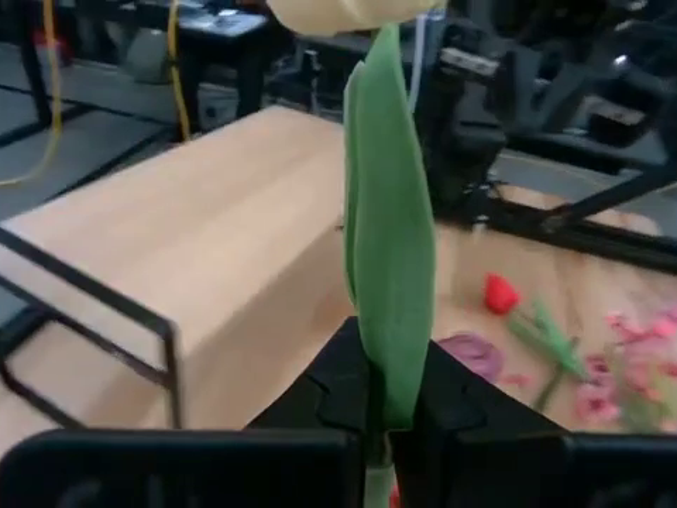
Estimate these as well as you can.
Query: From this vantage point, how far off is the pale yellow stem seen at (388, 240)?
a: 0.079 m
b: 0.039 m
c: 0.019 m
Result: a
Query: From this vantage point, how far off is point (41, 218)?
a: 0.328 m
b: 0.664 m
c: 0.467 m
d: 0.944 m
Result: a
Query: From this vantage point, how far off is point (264, 249)?
a: 0.338 m
b: 0.231 m
Result: a
